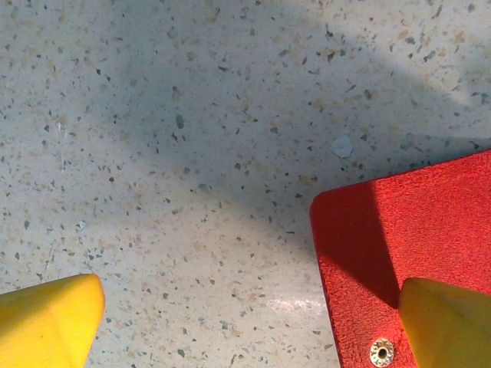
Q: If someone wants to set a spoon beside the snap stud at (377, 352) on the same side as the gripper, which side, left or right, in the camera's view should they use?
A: left
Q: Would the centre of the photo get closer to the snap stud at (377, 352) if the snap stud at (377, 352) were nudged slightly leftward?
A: yes
